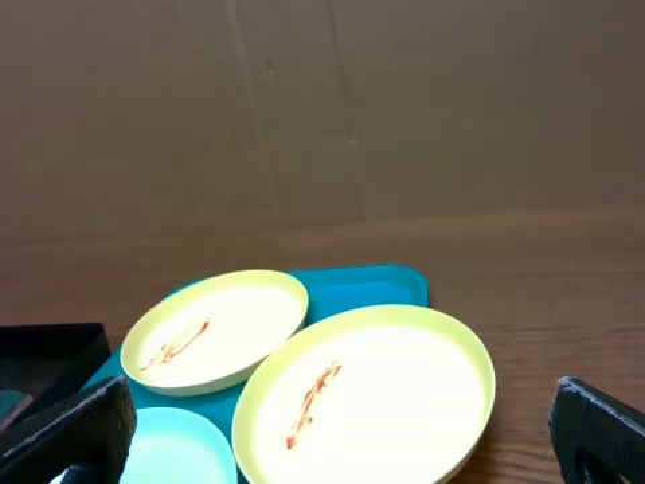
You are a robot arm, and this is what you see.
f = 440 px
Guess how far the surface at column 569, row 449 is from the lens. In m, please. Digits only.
0.086

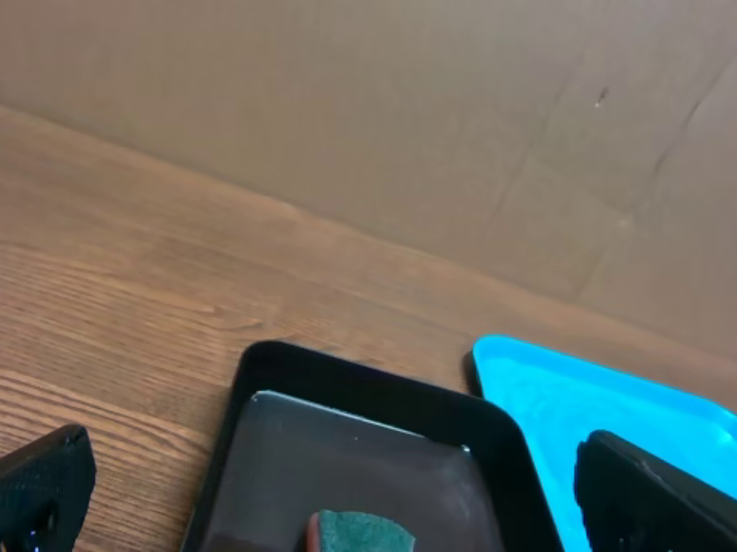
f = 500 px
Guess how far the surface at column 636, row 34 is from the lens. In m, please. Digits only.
0.520

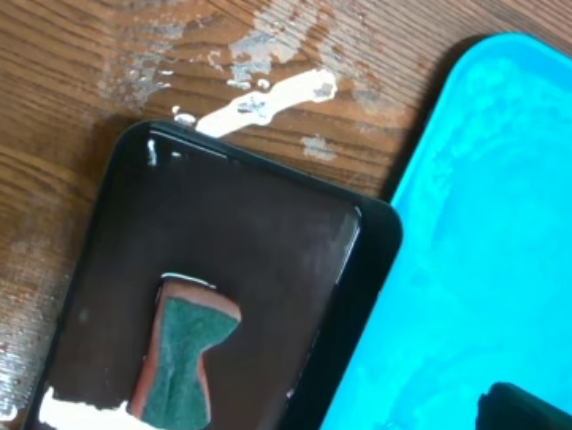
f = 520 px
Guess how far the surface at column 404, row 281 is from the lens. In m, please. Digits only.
0.388

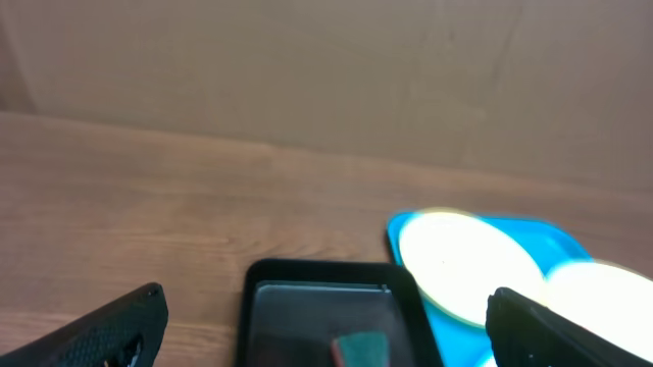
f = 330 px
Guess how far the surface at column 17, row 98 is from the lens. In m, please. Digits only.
0.569

